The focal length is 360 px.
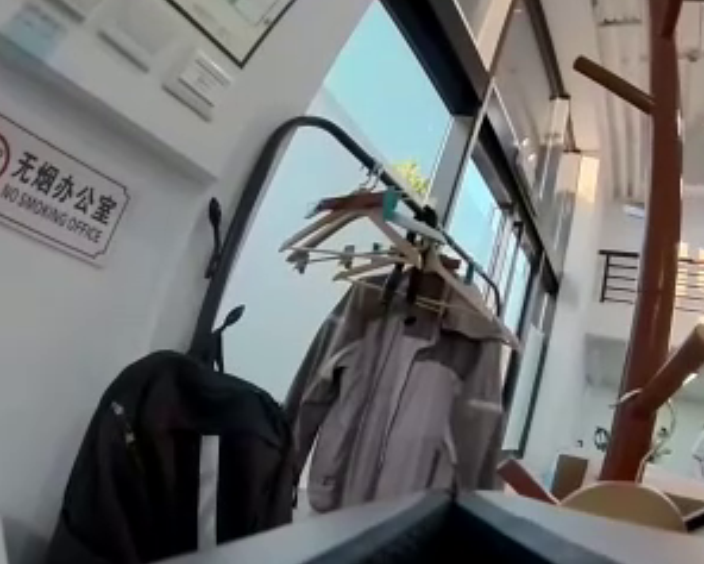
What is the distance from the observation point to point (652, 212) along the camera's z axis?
0.22m

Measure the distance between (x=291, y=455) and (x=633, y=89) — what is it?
60.8 centimetres

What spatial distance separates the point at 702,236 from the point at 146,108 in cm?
563.7

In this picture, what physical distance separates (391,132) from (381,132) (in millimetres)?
71

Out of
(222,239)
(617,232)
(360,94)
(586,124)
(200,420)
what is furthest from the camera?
(617,232)

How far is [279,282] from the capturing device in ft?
3.10

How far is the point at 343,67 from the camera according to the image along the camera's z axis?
3.904 feet

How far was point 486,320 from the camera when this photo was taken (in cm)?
85.0

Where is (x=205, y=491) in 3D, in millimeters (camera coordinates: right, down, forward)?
(-206, 267, 434)

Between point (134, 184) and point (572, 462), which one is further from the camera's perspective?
point (572, 462)

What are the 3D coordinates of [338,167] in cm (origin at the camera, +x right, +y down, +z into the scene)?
(-4.0, -29.7, 94.0)

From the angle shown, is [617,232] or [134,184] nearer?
[134,184]

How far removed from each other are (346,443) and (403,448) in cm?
14.9

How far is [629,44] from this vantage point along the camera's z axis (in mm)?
2554

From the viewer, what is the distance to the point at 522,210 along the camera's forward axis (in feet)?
7.66

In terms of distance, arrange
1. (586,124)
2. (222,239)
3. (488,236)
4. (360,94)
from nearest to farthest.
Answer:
1. (222,239)
2. (360,94)
3. (488,236)
4. (586,124)

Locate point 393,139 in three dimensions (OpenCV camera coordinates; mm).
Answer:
(152, -588, 1436)

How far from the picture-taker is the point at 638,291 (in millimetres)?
215

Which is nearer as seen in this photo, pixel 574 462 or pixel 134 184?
pixel 134 184

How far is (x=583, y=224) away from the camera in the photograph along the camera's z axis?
145.46 inches

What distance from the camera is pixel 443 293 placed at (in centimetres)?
89.7

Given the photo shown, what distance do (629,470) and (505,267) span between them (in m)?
2.19

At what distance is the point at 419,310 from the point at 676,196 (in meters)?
0.70
